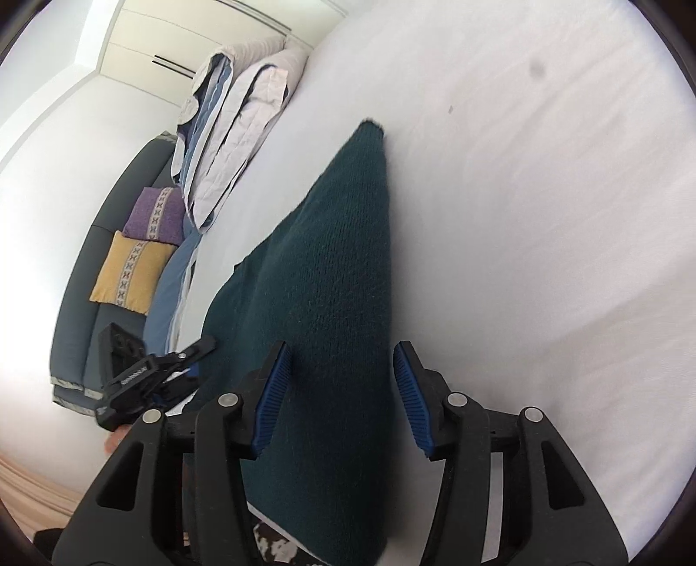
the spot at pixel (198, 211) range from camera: 91.3 centimetres
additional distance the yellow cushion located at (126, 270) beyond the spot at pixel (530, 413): 111.1 centimetres
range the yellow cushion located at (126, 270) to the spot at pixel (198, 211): 74.9 centimetres
